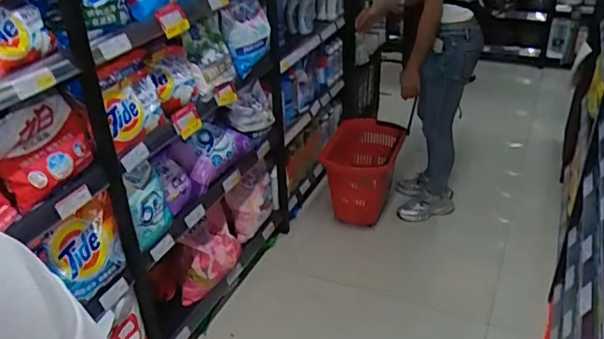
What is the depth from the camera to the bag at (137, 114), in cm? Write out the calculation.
Edges: (116, 84), (135, 144)
Actual size across the view: about 16.6 cm
Size in the image = sqrt((135 - 116)^2 + (144 - 84)^2) = 63 px
Focal length: about 540 px
Depth = focal length * actual size / size in the image = 540 * 16.6 / 63 = 142.3 cm
